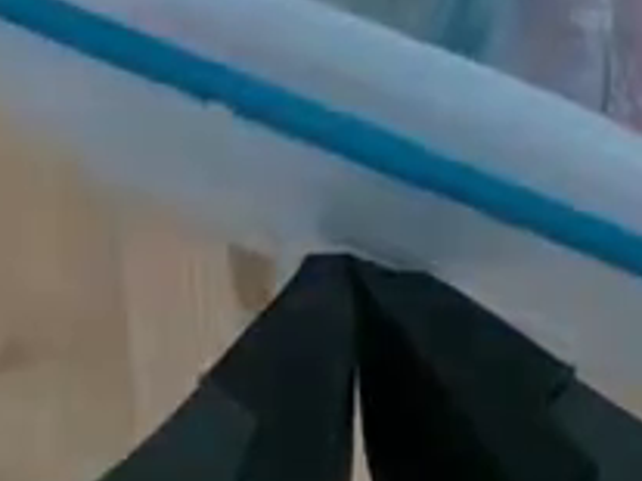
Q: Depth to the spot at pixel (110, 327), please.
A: Approx. 6.2 inches.
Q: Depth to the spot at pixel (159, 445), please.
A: Approx. 2.6 inches.
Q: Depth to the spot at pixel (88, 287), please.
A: Approx. 6.3 inches.
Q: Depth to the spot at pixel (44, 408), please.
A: Approx. 6.0 inches.
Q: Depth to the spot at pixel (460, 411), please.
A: Approx. 2.8 inches.
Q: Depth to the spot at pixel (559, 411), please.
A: Approx. 2.8 inches.
